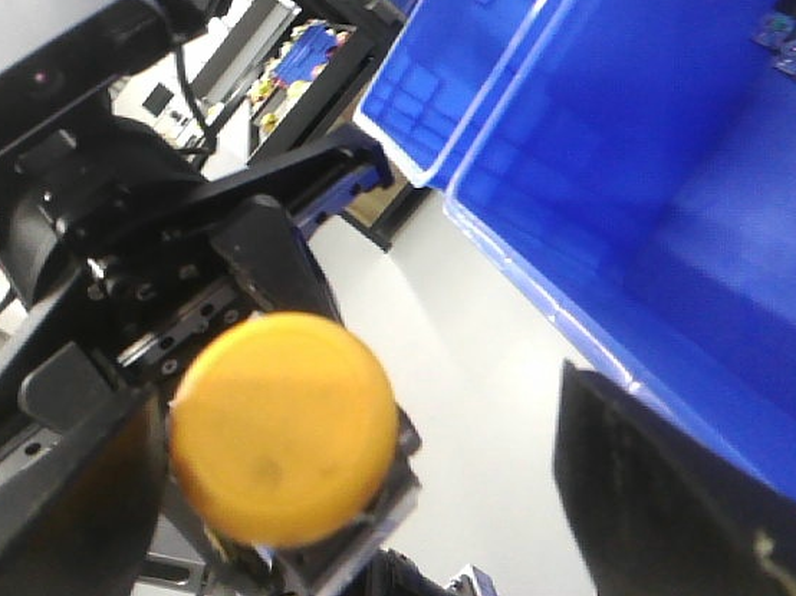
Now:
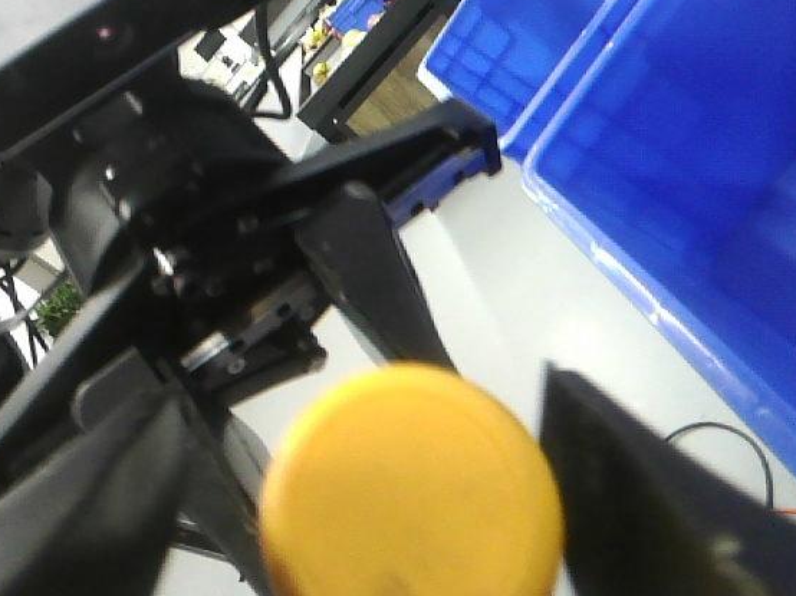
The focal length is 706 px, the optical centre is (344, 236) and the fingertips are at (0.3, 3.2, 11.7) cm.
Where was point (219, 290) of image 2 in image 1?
[148, 294]
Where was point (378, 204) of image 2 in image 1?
[283, 213]
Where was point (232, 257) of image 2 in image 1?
[158, 264]
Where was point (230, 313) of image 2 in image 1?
[160, 316]
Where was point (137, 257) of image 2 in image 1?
[73, 268]
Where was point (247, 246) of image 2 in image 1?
[171, 253]
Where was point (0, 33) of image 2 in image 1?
out of view
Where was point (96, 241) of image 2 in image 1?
[37, 256]
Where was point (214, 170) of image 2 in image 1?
[140, 190]
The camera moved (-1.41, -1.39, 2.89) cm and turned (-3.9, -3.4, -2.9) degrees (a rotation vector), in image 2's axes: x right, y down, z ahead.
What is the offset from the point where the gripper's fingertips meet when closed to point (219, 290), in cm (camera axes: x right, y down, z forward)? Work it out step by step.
In image 1: (148, 294)
Lens distortion: small
Without the rotation = (148, 294) rotated by (3.9, 3.4, 2.9) degrees = (192, 237)
Shift in y = 237 - 290 = -53 px
Pixels from centre = 237 - 236 = 1 px
Depth = (focal length * move down - pixels from centre * move ahead) / shift = (706 * (-1.39) - 1 * 2.89) / (-53) = (-981.34 - 2.89) / (-53) = -984.23 / (-53) = 18.6 cm
Right of the camera = (x - centre x) * depth / focal length = (219 - 344) * 18.6 / 706 = -3.3 cm
Down from the camera = (y - centre y) * depth / focal length = (290 - 236) * 18.6 / 706 = 1.4 cm
From the fingertips = (right, down, depth) - fingertips = (-3.3, 1.4, 18.6) - (0.3, 3.2, 11.7) = (-3.6, -1.8, 6.9) cm
Is that point where the fingertips would close? no
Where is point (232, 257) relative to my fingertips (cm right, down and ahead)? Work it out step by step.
In image 1: (158, 264)
Lens distortion: small
Without the rotation = (158, 264) rotated by (3.9, 3.4, 2.9) degrees = (202, 208)
Shift in y = 208 - 257 = -49 px
Pixels from centre = 208 - 236 = -28 px
Depth = (focal length * move down - pixels from centre * move ahead) / shift = (706 * (-1.39) - (-28) * 2.89) / (-49) = (-981.34 - (-80.92)) / (-49) = -900.42 / (-49) = 18.4 cm
Right of the camera = (x - centre x) * depth / focal length = (232 - 344) * 18.4 / 706 = -2.9 cm
Down from the camera = (y - centre y) * depth / focal length = (257 - 236) * 18.4 / 706 = 0.5 cm
From the fingertips = (right, down, depth) - fingertips = (-2.9, 0.5, 18.4) - (0.3, 3.2, 11.7) = (-3.2, -2.7, 6.7) cm
Is that point where the fingertips would close? no
